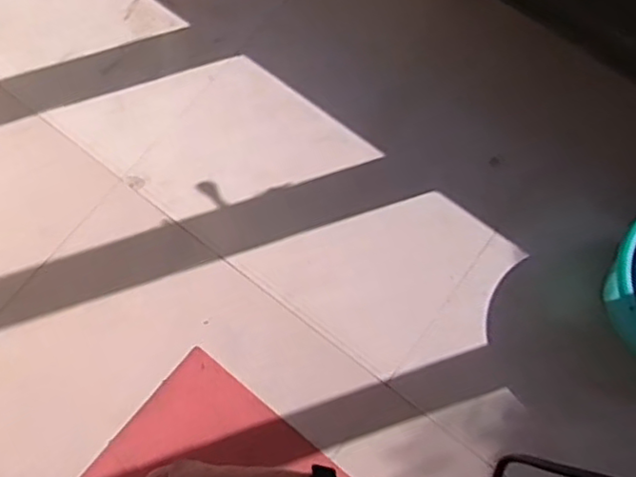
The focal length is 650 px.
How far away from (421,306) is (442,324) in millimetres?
63

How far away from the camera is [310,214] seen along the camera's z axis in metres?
1.992

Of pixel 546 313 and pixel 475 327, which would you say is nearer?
pixel 475 327

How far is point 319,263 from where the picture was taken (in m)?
1.610

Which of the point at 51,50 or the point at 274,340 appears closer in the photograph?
the point at 274,340

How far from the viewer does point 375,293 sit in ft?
5.329

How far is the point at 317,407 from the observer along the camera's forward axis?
4.648 ft

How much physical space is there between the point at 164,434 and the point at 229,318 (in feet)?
0.963

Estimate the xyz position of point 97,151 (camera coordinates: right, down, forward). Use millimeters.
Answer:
(-530, -208, 1495)

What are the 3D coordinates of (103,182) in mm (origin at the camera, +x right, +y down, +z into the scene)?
(-519, -136, 1503)

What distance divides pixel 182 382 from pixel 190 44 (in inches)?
34.52

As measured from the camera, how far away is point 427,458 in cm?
145.5

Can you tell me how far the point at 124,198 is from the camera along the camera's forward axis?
1511 millimetres

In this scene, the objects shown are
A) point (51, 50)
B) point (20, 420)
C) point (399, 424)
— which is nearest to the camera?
point (20, 420)

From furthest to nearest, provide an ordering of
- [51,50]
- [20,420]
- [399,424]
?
[51,50]
[399,424]
[20,420]

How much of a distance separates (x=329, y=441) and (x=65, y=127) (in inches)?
37.45

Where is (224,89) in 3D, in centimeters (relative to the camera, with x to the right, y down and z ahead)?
(-23.6, -36.3, 158.2)

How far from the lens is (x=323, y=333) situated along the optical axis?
1473 millimetres

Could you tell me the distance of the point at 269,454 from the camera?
1410 millimetres

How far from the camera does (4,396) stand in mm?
1298

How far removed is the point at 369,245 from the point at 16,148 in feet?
2.915

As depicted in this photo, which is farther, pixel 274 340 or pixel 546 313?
pixel 546 313

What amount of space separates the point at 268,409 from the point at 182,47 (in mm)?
953
